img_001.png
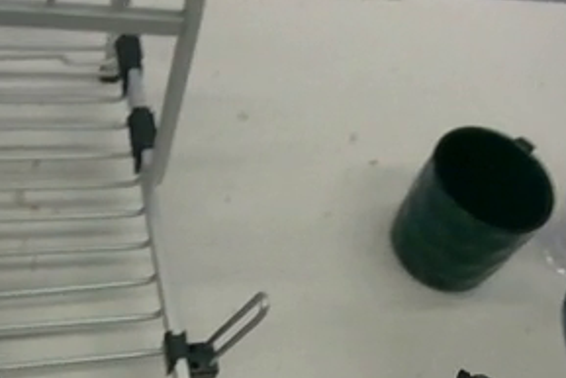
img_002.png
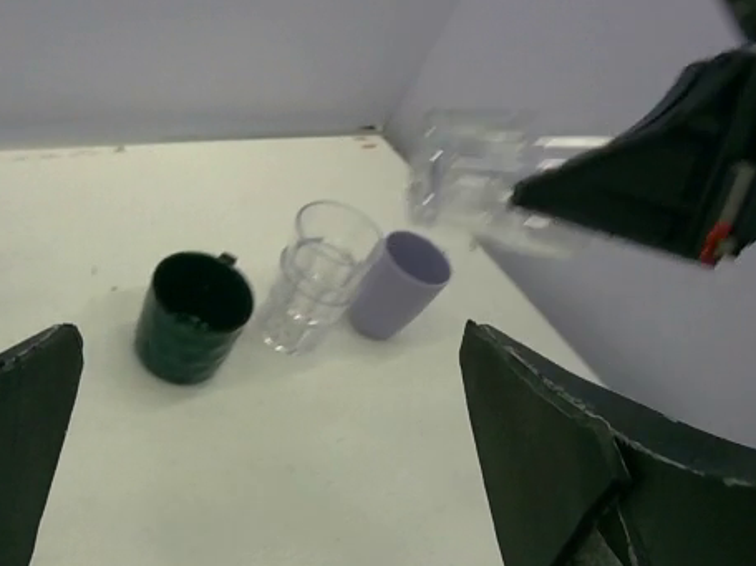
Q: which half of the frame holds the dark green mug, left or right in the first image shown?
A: Right
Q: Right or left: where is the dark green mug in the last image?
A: Left
